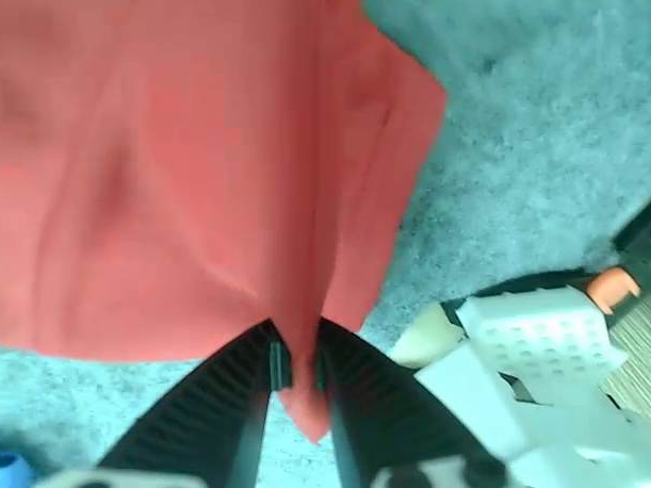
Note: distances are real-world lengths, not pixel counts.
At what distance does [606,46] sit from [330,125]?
0.307 ft

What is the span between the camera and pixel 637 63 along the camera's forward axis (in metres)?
0.16

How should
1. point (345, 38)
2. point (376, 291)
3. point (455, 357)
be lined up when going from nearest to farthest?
point (345, 38) < point (376, 291) < point (455, 357)

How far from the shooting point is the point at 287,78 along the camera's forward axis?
0.13 m

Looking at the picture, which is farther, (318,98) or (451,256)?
(451,256)

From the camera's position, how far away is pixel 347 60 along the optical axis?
5.34 inches

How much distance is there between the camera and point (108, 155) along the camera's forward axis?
0.14 m

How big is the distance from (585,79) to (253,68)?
110mm

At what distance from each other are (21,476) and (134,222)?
126 millimetres

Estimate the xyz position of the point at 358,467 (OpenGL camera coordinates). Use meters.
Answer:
(0.006, -0.037, -0.080)

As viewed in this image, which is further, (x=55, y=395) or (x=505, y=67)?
(x=55, y=395)

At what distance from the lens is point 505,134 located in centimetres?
16.5

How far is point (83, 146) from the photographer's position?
0.13 m

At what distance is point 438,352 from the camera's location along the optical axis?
227 millimetres

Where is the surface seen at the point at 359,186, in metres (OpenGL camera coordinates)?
(0.011, 0.018, -0.155)

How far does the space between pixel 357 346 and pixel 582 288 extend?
0.14 metres

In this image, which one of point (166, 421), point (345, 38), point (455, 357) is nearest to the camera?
point (166, 421)

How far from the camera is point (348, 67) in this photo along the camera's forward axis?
0.449 ft

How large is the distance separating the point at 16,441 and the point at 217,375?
156 millimetres

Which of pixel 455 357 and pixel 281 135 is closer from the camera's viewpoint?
pixel 281 135

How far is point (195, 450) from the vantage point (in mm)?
84

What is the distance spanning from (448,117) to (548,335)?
0.354 feet

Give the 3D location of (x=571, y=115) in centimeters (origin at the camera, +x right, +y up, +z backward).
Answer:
(8.4, 4.4, -16.6)
